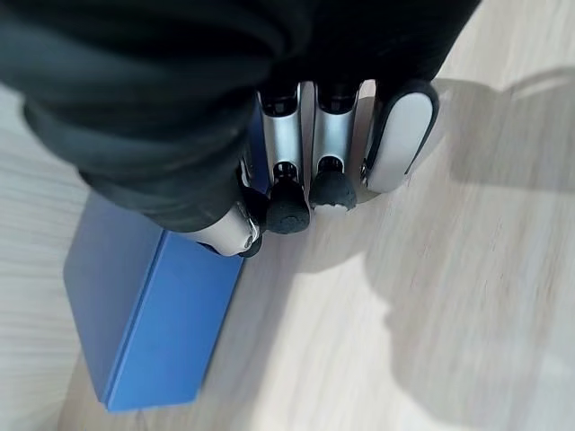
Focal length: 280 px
measured depth of point (369, 272) - 14 cm.
distance from camera to point (215, 191) - 8 cm.
point (35, 326) camera range - 27 cm.
point (116, 286) distance from lens - 17 cm.
